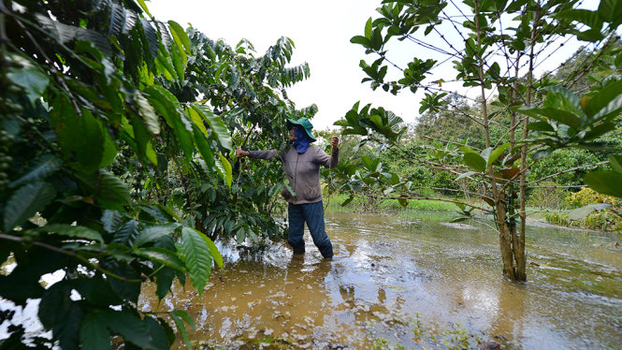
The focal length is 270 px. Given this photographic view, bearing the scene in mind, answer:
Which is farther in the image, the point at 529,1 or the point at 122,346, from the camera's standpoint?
the point at 529,1

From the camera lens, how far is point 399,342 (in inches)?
56.3

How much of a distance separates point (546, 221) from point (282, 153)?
9469 millimetres

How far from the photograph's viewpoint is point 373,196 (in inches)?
89.9

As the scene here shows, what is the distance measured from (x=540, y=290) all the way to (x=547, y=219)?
26.1ft

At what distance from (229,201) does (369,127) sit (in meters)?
1.60

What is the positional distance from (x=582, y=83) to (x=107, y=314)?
93.1 feet

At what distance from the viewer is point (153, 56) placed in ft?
2.27

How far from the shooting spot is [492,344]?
4.62ft

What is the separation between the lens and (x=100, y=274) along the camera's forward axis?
23.5 inches

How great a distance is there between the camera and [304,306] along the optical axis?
1.82 metres

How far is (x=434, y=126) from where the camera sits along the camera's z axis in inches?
1160

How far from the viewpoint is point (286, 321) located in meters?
1.62

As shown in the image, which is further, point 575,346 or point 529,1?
point 529,1

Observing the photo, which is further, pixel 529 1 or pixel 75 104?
pixel 529 1

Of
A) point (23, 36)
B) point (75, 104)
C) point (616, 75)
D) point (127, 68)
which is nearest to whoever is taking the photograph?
point (75, 104)

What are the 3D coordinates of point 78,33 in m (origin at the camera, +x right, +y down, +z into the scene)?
(-0.43, -0.26, 0.49)

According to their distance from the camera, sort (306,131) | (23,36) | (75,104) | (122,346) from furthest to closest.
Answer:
(306,131)
(122,346)
(23,36)
(75,104)

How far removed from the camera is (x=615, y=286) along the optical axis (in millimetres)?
2334

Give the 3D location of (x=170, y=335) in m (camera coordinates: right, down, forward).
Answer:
(-0.36, 0.41, 0.68)

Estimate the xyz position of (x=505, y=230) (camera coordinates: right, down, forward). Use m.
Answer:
(1.62, 0.46, 2.21)

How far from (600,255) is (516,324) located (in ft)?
11.4

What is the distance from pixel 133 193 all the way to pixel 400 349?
2.14 metres
